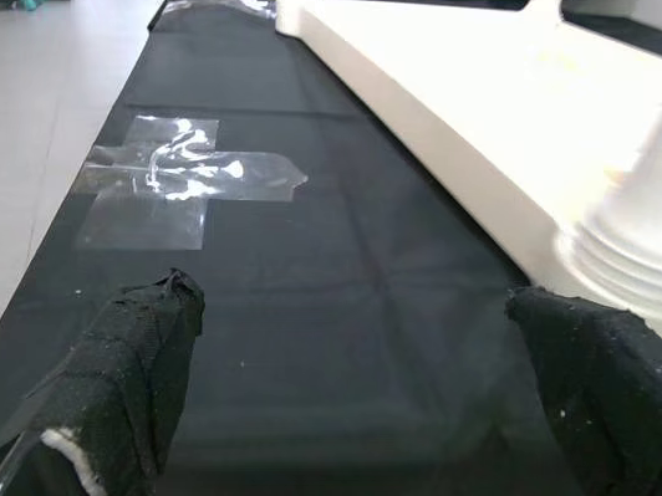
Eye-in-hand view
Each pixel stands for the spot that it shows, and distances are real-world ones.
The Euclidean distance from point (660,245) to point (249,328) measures fifteen centimetres.
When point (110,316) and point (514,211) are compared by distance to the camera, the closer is point (110,316).
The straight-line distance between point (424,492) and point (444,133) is twenty centimetres.
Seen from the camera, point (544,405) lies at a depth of nine centimetres.
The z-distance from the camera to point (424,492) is sixteen centimetres.
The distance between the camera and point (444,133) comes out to thirty centimetres.
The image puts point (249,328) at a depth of twenty centimetres.
